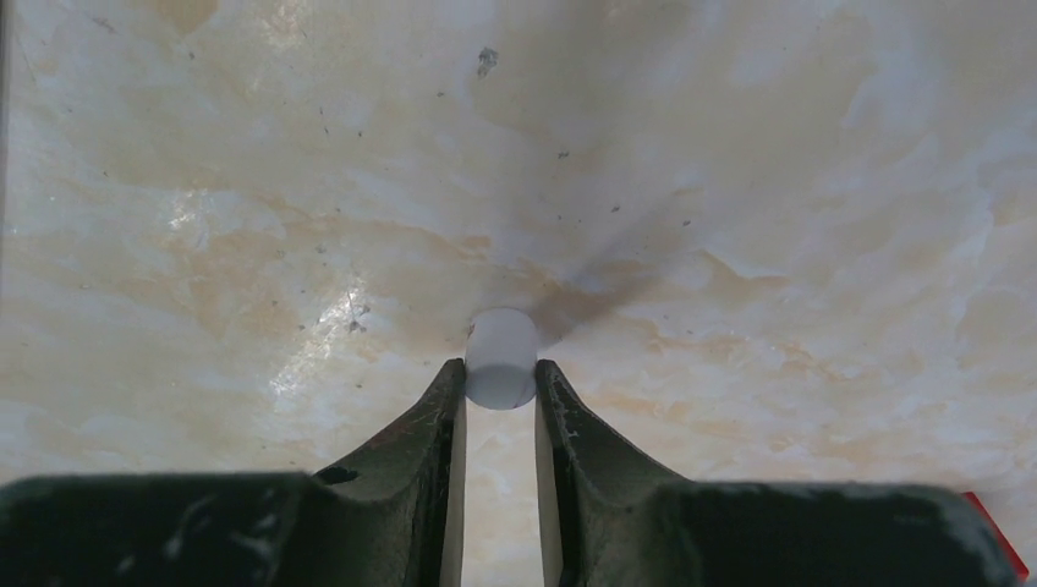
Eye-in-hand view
**How wide is the small white cap from the gripper's point of view? A rough figure will do.**
2 cm

**How long is it, the small white cap? A rough figure will do.**
3 cm

**How far away from the viewer does the small white cap sit? A rough figure will do.**
14 cm

